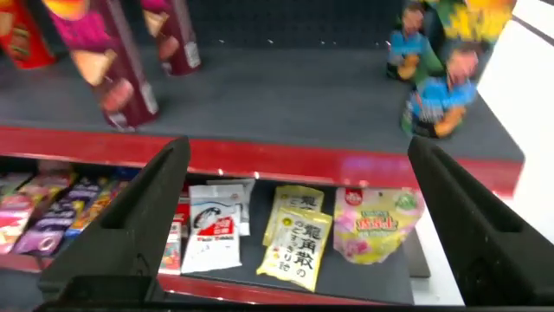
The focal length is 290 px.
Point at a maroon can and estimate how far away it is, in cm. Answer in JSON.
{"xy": [174, 16], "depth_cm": 43.3}
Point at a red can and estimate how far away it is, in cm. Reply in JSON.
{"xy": [22, 40], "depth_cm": 50.8}
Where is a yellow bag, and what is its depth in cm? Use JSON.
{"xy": [291, 263], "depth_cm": 65.0}
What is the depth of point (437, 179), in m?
0.105
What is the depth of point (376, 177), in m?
0.324
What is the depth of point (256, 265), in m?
0.668
